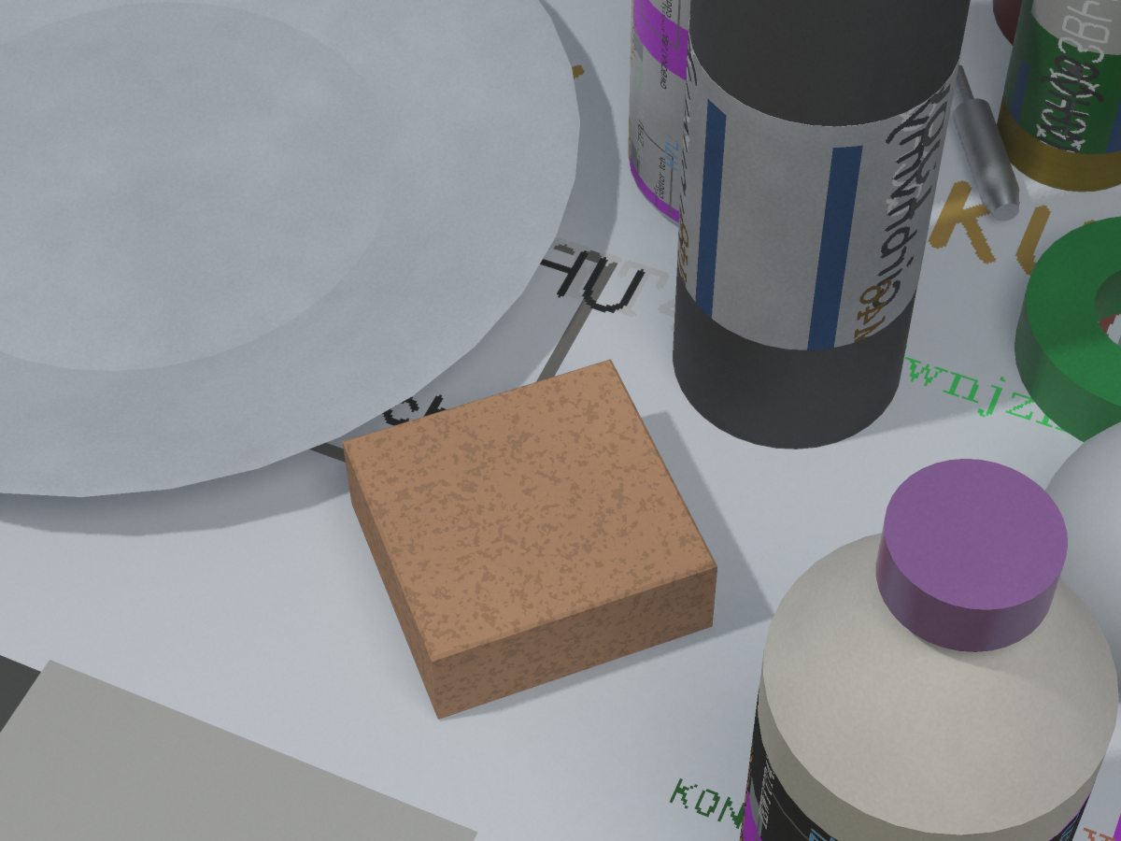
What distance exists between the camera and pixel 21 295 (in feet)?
1.91

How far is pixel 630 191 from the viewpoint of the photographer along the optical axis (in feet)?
2.00

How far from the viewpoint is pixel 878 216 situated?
1.605 feet

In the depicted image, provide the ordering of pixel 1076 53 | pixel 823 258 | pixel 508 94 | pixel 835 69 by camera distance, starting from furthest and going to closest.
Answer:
pixel 508 94, pixel 1076 53, pixel 823 258, pixel 835 69

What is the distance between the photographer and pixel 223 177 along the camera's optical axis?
60.8cm

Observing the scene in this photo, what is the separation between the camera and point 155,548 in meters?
0.54

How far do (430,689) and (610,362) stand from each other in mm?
93

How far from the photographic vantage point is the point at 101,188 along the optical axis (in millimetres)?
606

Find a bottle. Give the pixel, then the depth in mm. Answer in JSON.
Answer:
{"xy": [934, 677], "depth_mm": 366}

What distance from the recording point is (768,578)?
53.1 cm

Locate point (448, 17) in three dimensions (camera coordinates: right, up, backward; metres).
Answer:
(-0.032, 0.117, -0.632)

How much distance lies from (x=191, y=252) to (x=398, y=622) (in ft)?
0.43

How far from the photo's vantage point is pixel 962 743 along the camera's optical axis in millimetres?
370

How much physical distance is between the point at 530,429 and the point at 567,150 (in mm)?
100

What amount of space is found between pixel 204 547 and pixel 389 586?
51 millimetres

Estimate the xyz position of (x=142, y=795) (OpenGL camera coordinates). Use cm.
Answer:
(-9.5, -8.5, -49.7)

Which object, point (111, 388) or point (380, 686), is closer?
point (380, 686)

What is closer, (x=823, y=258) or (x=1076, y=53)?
(x=823, y=258)

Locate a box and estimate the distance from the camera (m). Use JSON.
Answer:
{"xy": [529, 536], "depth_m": 0.506}
